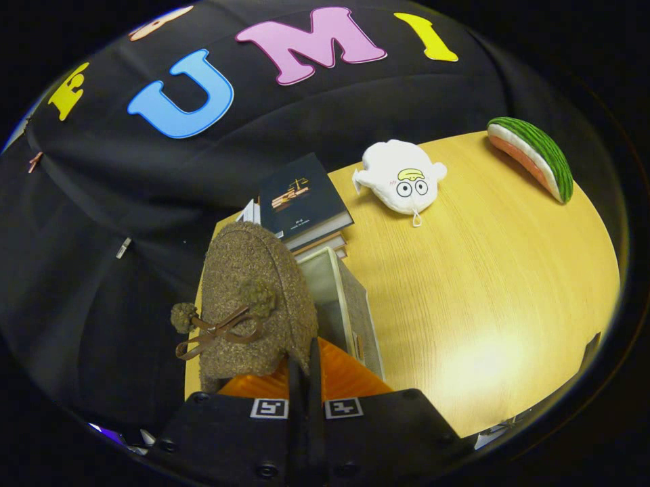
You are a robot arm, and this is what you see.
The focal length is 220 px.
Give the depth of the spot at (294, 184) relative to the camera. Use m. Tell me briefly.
The depth is 0.470 metres.

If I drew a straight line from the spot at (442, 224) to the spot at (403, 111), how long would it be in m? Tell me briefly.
Around 0.478 metres.

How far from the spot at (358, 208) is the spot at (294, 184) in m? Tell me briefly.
Straight line: 0.161 metres.

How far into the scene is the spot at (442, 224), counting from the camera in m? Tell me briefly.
It's 0.396 metres away.

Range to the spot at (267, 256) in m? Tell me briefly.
The camera is 0.136 metres from the spot at (267, 256).

